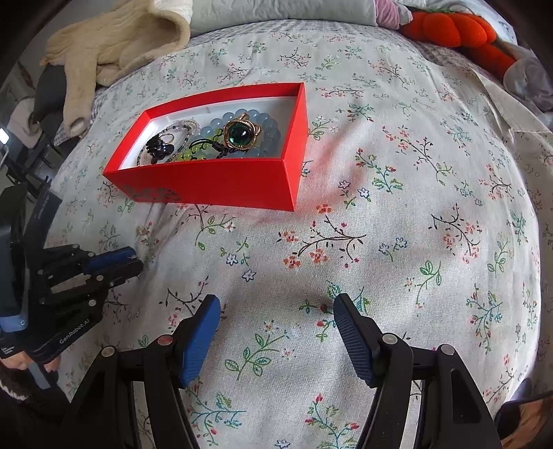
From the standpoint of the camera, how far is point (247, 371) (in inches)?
4.64

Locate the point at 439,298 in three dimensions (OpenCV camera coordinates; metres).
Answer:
(0.115, 0.039, 0.116)

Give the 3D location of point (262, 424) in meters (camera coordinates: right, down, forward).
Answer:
(-0.010, 0.117, 0.101)

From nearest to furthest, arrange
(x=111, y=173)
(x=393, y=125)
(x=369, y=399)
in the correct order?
(x=369, y=399) → (x=111, y=173) → (x=393, y=125)

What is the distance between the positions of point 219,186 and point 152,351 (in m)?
0.112

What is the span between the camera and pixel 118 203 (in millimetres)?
200

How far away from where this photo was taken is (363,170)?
0.160 meters

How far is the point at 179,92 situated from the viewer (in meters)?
0.304

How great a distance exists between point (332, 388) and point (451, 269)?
0.393 feet

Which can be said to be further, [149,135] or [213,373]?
[149,135]

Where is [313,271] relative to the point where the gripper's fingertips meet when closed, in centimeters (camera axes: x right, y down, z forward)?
(2.3, -1.8, 1.0)

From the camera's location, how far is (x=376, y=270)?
0.433ft

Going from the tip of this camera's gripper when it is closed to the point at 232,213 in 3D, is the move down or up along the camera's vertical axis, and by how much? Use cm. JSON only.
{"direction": "up", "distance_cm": 5.9}

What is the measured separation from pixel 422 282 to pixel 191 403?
0.592 ft

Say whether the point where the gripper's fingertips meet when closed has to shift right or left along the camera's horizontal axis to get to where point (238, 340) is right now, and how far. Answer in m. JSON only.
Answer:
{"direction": "left", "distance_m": 0.026}

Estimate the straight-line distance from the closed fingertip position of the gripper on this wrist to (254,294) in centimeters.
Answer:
1.9

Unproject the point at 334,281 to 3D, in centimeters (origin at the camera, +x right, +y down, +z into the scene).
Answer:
(3.7, 2.5, 13.3)

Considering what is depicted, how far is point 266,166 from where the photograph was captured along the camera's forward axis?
11.3 centimetres

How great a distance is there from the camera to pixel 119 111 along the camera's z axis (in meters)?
0.351

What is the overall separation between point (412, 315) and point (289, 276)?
9.1 cm

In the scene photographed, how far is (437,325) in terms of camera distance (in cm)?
11.0

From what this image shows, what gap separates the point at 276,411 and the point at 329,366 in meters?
0.045

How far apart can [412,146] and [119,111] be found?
60.4 centimetres

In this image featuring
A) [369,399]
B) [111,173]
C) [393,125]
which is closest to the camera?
[369,399]

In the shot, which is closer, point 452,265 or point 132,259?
point 452,265

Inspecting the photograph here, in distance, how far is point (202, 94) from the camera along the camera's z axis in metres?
0.154

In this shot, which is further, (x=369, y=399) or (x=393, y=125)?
(x=393, y=125)
